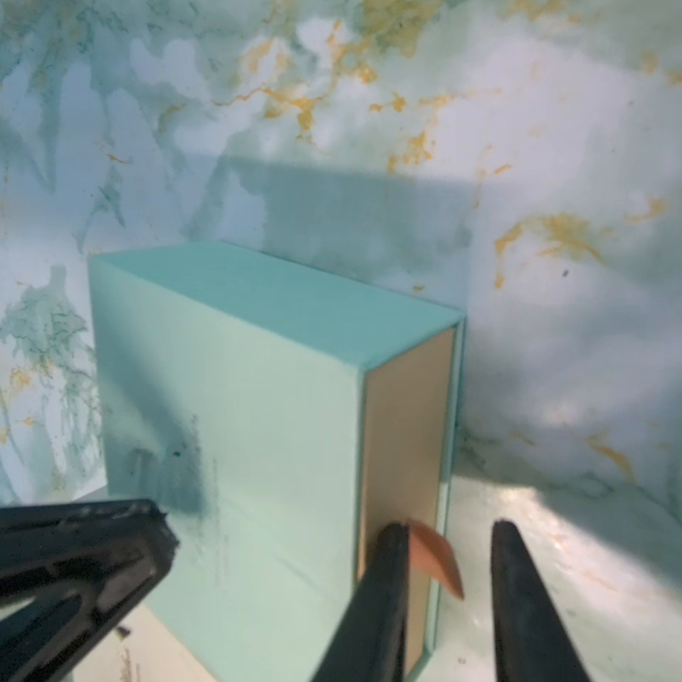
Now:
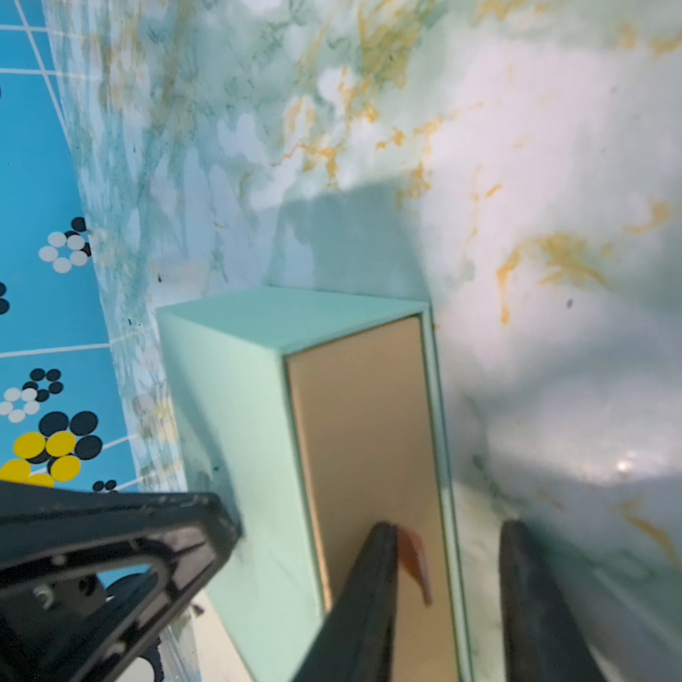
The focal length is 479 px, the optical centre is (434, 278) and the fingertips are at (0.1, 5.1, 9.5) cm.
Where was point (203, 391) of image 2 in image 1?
[170, 370]
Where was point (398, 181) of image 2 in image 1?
[392, 145]
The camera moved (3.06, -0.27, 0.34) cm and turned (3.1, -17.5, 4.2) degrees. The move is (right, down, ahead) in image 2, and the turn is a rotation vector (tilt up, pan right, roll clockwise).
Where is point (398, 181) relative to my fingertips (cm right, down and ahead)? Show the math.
Same point in image 1: (392, 145)
Lens distortion: small
Corrected for the turn = (392, 145) rotated by (-3.1, 17.5, -4.2) degrees = (531, 169)
Shift in x = 531 − 398 = 133 px
Pixels from centre = 531 − 434 = 97 px
Depth = (focal length × move right − pixels from centre × move ahead) / shift = (479 × 3.06 − 97 × 0.34) / 133 = (1465.74 − 32.98) / 133 = 1432.76 / 133 = 10.8 cm
Right of the camera = (x − centre x) × depth / focal length = (398 − 434) × 10.8 / 479 = -0.8 cm
Down from the camera = (y − centre y) × depth / focal length = (181 − 278) × 10.8 / 479 = -2.2 cm
Offset = (right, down, depth) − fingertips = (-0.8, -2.2, 10.8) − (0.1, 5.1, 9.5) = (-0.9, -7.3, 1.3) cm
Would the fingertips close on that exact spot? no
